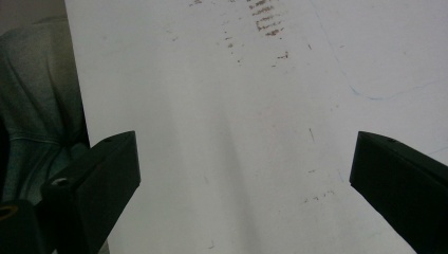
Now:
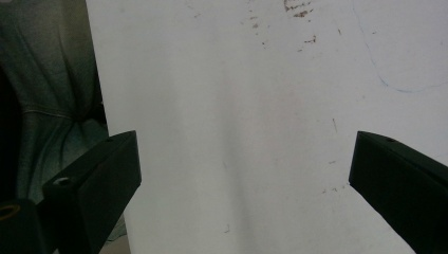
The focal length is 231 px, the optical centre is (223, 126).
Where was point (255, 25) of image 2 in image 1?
[230, 45]
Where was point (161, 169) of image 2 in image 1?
[143, 188]
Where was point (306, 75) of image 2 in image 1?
[281, 89]
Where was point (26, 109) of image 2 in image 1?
[13, 136]
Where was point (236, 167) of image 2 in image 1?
[217, 181]
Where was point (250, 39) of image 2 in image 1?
[226, 58]
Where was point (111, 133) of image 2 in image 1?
hidden
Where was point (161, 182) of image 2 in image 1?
[143, 200]
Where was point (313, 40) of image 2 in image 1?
[285, 56]
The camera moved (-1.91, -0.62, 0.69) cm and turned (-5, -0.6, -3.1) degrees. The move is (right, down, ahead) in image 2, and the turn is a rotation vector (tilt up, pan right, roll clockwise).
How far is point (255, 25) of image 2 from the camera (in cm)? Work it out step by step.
In image 1: (230, 45)
Lens distortion: small
Without the rotation = (230, 45) rotated by (5, 0.6, 3.1) degrees = (238, 22)
Parallax in x = 238 − 255 = -17 px
Pixels from centre = 238 − 223 = 15 px
Depth = (focal length × move right − pixels from centre × move ahead) / parallax = (231 × (-1.91) − 15 × 0.69) / (-17) = (-441.21 − 10.35) / (-17) = -451.56 / (-17) = 26.6 cm
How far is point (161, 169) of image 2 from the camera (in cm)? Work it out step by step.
In image 1: (143, 188)
Lens distortion: small
Without the rotation = (143, 188) rotated by (5, 0.6, 3.1) degrees = (145, 162)
Parallax in x = 145 − 161 = -16 px
Pixels from centre = 145 − 223 = -78 px
Depth = (focal length × move right − pixels from centre × move ahead) / parallax = (231 × (-1.91) − (-78) × 0.69) / (-16) = (-441.21 − (-53.82)) / (-16) = -387.39 / (-16) = 24.2 cm
